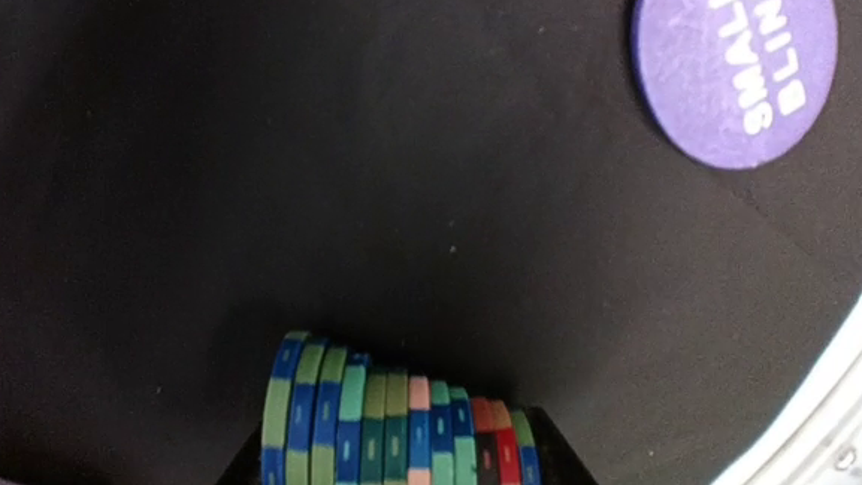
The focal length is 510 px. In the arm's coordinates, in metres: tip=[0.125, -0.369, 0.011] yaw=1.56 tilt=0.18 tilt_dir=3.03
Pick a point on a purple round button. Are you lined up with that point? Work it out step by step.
Purple round button: pixel (734, 15)
Where the gripper would land: (405, 410)
Offset right in the picture ≈ 0.058 m
Offset up in the picture ≈ 0.082 m
Picture right, in the arm's axes = (cos(yaw), sin(yaw)) = (cos(1.56), sin(1.56)) = (0.011, 1.000)
Picture up, in the arm's axes = (-sin(yaw), cos(yaw)) = (-1.000, 0.011)
Move = offset right * picture right + offset up * picture up = 0.058 * (0.011, 1.000) + 0.082 * (-1.000, 0.011) = (-0.081, 0.059) m
Target = tip + move = (0.125, -0.369) + (-0.081, 0.059) = (0.044, -0.310) m
Distance to move = sqrt((-0.081)^2 + 0.059^2) = 0.100 m
Lined up (within 0.02 m)? 0.100 >= 0.02, so no
